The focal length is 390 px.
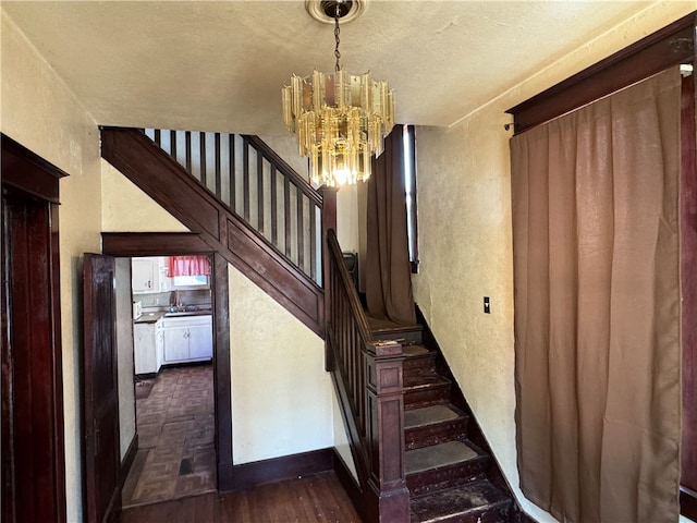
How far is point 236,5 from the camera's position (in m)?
1.46

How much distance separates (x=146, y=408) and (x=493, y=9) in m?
5.40

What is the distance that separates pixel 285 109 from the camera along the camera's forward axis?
56.9 inches

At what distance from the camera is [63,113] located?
2.07 m

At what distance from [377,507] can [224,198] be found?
275 cm

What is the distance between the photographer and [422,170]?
3.46 meters

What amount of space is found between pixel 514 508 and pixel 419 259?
1.96 m

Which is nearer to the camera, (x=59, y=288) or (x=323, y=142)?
(x=323, y=142)

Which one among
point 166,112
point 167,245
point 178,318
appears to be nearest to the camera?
point 166,112

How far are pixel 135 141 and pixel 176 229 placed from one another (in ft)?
2.30

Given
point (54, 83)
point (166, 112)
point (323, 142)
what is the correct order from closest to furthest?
1. point (323, 142)
2. point (54, 83)
3. point (166, 112)

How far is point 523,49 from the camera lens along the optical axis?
1.84m

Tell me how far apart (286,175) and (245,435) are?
2165 mm

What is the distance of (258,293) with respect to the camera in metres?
3.17

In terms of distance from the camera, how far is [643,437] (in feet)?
5.20

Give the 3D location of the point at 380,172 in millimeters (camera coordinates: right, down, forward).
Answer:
(318, -879, 3873)

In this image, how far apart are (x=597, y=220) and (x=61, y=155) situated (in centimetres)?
268

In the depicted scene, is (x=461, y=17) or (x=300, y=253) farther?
(x=300, y=253)

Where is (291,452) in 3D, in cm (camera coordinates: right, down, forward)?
(-48, 160, 327)

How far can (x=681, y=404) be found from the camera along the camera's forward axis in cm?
148

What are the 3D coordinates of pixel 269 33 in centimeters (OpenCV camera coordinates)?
(-33, -95, 163)

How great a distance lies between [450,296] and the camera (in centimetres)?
307

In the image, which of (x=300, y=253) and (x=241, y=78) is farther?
(x=300, y=253)
